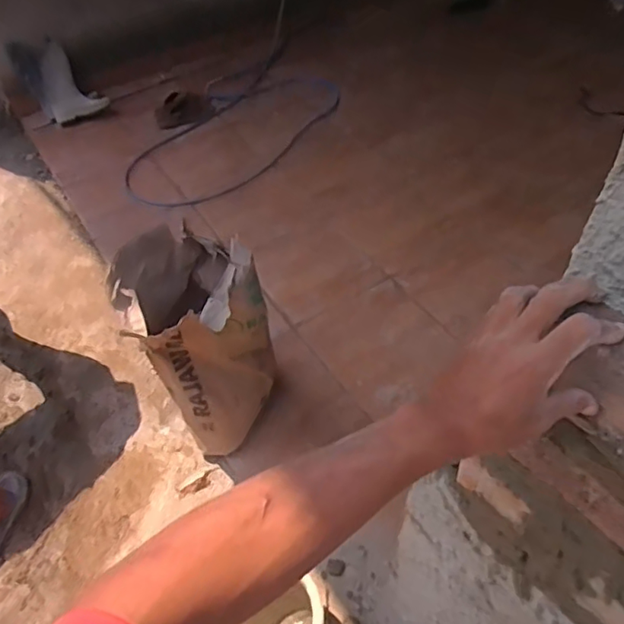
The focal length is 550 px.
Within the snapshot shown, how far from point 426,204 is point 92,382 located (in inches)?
50.67

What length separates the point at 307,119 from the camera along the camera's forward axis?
232.2cm

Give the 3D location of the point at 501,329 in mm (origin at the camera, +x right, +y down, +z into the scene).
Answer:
(136, 12, 396)

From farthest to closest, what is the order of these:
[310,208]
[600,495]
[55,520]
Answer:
1. [310,208]
2. [55,520]
3. [600,495]

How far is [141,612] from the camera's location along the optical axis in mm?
293

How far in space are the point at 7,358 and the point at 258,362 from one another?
3.237ft

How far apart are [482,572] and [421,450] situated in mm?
432

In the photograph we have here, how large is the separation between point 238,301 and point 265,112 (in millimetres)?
1469

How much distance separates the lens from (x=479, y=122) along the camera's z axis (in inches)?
90.75

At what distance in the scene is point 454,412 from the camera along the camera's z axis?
37.8 cm

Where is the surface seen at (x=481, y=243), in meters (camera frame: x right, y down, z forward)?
(0.574, -0.234, 1.882)

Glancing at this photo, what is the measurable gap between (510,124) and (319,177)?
2.742ft

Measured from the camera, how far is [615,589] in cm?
49.7

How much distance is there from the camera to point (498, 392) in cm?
36.7

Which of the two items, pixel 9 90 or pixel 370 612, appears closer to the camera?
pixel 370 612

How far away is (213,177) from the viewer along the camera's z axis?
2.177m

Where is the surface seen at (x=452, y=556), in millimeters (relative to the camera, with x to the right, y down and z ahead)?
(192, 334, 758)

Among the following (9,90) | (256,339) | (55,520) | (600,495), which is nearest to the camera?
(600,495)

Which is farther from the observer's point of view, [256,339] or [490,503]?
[256,339]

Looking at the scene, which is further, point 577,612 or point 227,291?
point 227,291

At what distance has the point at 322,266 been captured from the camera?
1907 millimetres

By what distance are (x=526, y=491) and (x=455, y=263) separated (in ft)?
4.537

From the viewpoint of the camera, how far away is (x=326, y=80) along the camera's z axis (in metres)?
2.512
